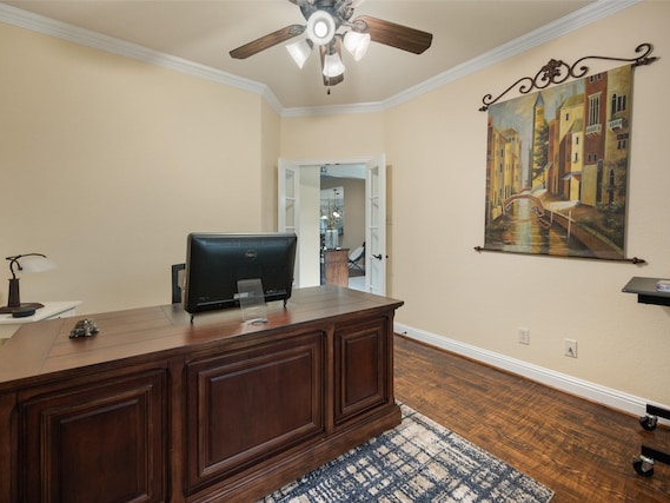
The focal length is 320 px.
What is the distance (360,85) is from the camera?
3.59 m

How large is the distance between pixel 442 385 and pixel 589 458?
101 centimetres

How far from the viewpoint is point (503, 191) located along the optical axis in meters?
2.92

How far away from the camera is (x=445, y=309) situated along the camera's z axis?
347 centimetres

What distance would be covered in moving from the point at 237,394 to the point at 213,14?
2640 millimetres

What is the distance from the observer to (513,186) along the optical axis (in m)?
2.84

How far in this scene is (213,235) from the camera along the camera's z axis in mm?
1461

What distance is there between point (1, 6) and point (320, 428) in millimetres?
3569

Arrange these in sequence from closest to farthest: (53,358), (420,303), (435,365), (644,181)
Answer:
(53,358), (644,181), (435,365), (420,303)

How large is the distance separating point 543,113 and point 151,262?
3.63 metres

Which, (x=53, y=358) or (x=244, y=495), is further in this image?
(x=244, y=495)

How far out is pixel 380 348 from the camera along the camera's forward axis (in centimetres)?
197

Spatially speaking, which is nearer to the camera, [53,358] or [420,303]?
[53,358]

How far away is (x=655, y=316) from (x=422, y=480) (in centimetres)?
188

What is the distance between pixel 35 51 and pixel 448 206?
148 inches

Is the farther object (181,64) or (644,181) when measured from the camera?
(181,64)

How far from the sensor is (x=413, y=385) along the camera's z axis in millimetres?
2676

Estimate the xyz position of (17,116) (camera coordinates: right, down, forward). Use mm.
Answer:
(-2365, -1008, 2397)

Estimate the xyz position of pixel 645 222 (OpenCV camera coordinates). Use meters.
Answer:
(2.07, -0.20, 2.17)

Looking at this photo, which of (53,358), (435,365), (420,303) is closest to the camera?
(53,358)

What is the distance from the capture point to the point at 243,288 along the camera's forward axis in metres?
1.60

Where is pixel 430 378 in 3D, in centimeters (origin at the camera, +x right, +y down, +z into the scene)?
(82, 109, 280)

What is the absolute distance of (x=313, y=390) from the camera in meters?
1.69
